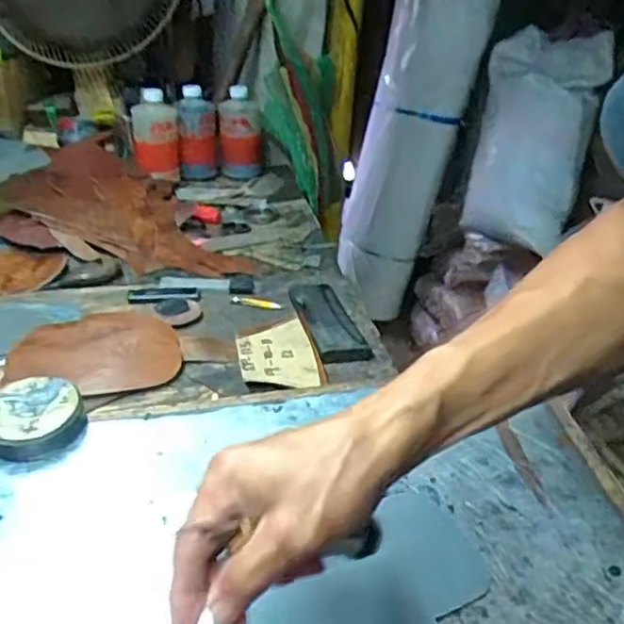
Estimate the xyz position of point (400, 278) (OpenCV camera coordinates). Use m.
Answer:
(0.316, -0.120, 2.371)

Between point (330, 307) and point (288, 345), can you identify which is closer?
point (288, 345)

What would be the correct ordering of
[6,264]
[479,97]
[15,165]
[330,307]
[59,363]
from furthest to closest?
1. [479,97]
2. [15,165]
3. [6,264]
4. [330,307]
5. [59,363]

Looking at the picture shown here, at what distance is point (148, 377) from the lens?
63.3 centimetres

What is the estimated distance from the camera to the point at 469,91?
6.976 ft

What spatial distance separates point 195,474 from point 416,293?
6.352ft

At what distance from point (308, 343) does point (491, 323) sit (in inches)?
12.55

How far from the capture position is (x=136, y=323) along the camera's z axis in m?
0.67

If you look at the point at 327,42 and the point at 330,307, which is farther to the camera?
the point at 327,42

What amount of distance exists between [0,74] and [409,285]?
158.1 cm

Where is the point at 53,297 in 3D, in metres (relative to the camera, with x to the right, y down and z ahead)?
(-0.300, -0.017, 0.766)

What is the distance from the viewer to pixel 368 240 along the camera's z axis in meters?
2.26

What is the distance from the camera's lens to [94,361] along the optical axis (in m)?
0.63

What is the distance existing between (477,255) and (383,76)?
63.5 cm

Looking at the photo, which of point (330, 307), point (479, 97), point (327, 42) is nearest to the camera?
point (330, 307)

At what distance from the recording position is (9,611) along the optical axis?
402mm

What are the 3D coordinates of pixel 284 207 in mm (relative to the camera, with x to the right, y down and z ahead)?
(-45, -167, 1060)

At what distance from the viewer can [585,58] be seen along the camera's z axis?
1.91 metres

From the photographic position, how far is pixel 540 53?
197.4 centimetres

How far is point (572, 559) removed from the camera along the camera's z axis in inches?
17.03

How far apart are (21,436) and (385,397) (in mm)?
313

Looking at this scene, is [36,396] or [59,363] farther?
[59,363]

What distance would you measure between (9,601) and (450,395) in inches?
11.78
